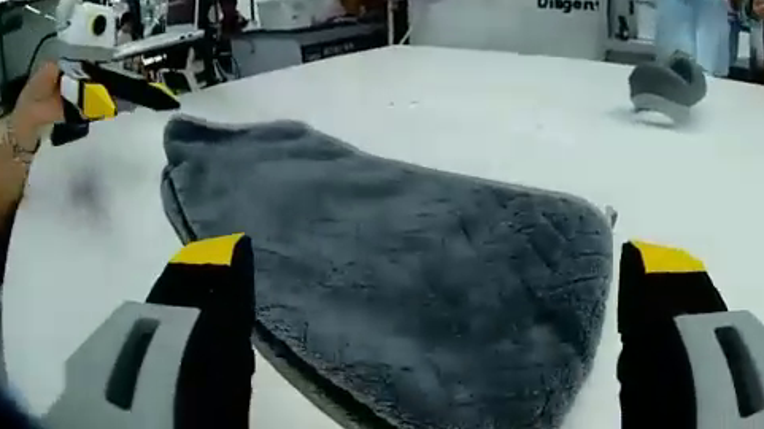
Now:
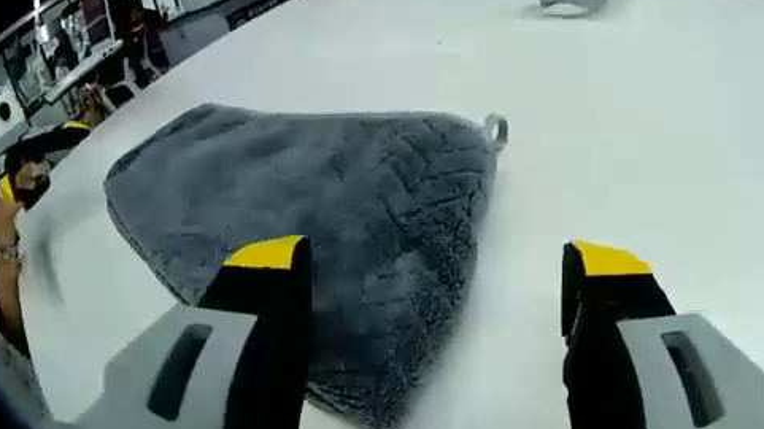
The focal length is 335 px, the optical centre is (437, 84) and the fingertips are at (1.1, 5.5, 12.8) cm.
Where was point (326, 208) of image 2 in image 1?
[453, 268]
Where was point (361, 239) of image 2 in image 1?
[493, 304]
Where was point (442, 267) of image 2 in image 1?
[578, 341]
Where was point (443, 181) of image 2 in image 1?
[585, 262]
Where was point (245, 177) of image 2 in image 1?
[351, 212]
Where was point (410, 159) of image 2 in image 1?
[550, 236]
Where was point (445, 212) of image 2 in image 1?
[586, 290]
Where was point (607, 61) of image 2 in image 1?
[697, 172]
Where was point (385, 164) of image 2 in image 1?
[520, 235]
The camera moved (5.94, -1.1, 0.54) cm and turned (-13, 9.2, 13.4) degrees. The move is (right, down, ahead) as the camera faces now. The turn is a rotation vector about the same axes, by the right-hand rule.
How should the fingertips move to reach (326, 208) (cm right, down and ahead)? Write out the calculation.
Same point in image 1: (453, 268)
Lens distortion: too large to triangulate
Estimated depth ≈ 16.6 cm
Right of the camera ≈ -6.0 cm
Down from the camera ≈ 6.7 cm
Offset = (right, down, depth) − fingertips = (-6.0, 6.7, 16.6) − (1.1, 5.5, 12.8) = (-7.1, 1.2, 3.8) cm
Between the fingers? no
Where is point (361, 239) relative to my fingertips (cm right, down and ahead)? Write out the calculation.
Same point in image 1: (493, 304)
Lens distortion: too large to triangulate
Estimated depth ≈ 14.7 cm
Right of the camera ≈ -3.7 cm
Down from the camera ≈ 7.4 cm
Offset = (right, down, depth) − fingertips = (-3.7, 7.4, 14.7) − (1.1, 5.5, 12.8) = (-4.8, 1.9, 1.9) cm
Between the fingers? no
